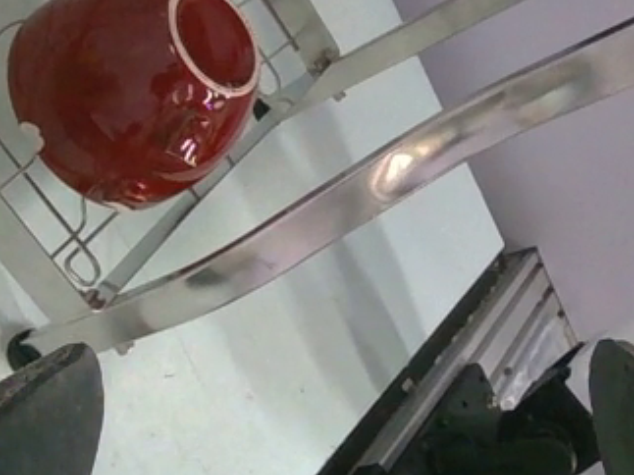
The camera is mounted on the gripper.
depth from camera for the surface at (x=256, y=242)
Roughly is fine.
33 cm

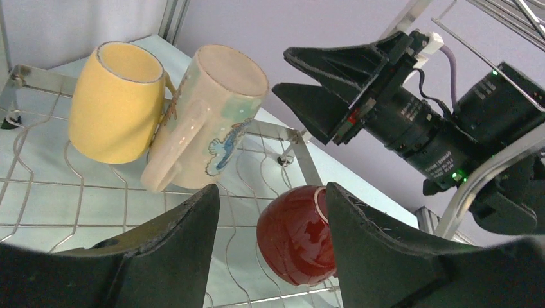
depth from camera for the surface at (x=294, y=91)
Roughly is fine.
29 cm

